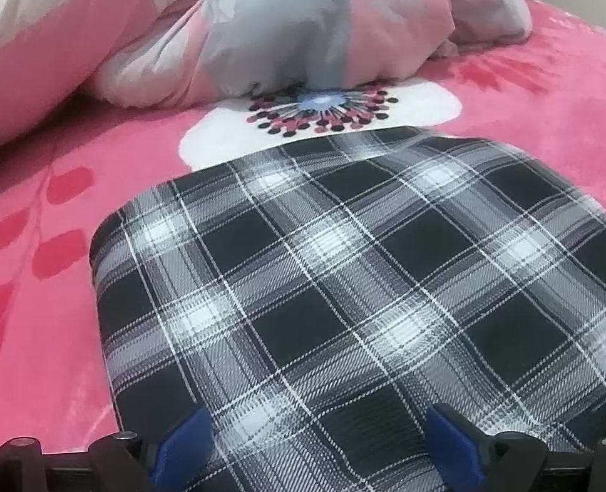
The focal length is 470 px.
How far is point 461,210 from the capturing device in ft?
0.671

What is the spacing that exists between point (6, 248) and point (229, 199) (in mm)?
195

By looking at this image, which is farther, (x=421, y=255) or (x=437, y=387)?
(x=421, y=255)

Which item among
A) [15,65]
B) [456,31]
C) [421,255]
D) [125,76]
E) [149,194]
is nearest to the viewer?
[421,255]

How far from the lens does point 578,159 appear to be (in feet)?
1.008

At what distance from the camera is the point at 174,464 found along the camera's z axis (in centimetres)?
10.2

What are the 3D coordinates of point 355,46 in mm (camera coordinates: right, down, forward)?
(43, -172, 377)

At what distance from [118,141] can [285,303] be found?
0.943ft

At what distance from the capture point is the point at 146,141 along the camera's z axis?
0.383 meters

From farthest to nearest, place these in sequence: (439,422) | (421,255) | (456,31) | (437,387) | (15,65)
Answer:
(456,31) > (15,65) > (421,255) > (437,387) > (439,422)

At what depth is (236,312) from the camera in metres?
0.185

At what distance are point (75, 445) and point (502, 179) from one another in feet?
0.767

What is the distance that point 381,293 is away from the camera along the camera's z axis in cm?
17.5

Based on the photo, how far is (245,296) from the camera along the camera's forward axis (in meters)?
0.190

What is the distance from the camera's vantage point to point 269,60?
1.269 feet

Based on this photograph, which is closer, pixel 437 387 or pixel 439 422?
pixel 439 422

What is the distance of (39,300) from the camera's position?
0.830ft

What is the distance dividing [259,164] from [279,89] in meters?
0.184

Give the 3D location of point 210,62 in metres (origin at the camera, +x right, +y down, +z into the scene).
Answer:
(-0.081, -0.162, 0.384)

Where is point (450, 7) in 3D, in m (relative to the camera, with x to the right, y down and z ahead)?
(0.134, -0.230, 0.388)

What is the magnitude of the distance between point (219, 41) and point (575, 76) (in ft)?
1.216

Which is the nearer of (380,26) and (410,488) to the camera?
(410,488)

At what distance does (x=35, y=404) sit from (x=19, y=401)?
12mm
